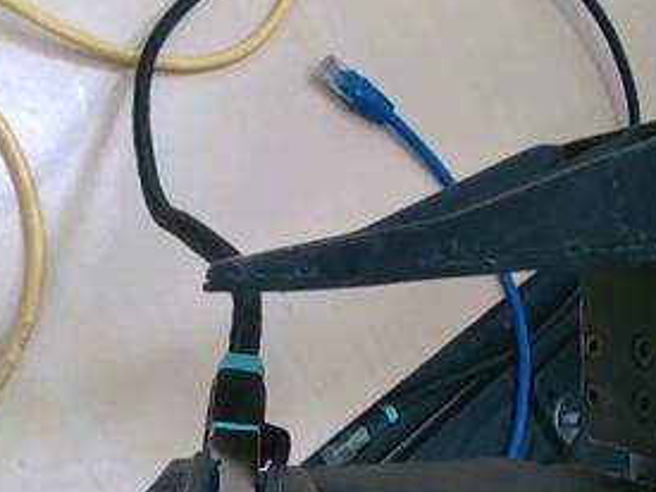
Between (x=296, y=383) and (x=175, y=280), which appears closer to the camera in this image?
(x=175, y=280)

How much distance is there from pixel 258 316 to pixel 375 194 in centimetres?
29.6

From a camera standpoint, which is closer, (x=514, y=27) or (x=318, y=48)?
(x=318, y=48)

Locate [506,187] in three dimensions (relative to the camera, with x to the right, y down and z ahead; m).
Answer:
(0.032, -0.010, 0.174)

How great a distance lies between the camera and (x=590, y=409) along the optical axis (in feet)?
0.606

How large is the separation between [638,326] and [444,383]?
309mm

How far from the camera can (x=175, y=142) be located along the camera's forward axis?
0.410 meters

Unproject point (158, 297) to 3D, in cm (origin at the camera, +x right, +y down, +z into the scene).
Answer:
(-7.1, 2.2, 39.1)

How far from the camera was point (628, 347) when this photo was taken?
0.578 ft

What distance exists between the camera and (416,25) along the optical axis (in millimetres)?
509

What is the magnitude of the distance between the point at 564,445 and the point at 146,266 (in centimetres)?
26.0

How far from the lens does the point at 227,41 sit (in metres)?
0.437

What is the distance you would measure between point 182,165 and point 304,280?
273 mm

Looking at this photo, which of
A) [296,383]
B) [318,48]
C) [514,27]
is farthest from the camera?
[514,27]

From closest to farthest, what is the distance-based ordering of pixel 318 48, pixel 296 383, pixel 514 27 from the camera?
pixel 296 383, pixel 318 48, pixel 514 27

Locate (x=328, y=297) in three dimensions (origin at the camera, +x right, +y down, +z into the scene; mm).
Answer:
(0, 25, 444)

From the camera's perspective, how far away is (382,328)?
460 millimetres

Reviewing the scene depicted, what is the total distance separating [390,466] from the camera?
15.6cm

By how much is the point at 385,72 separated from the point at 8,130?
20.2 cm

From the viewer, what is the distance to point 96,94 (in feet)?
1.288

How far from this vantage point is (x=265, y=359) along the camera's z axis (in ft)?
1.371

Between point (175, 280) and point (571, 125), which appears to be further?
point (571, 125)

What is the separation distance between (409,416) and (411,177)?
0.122m
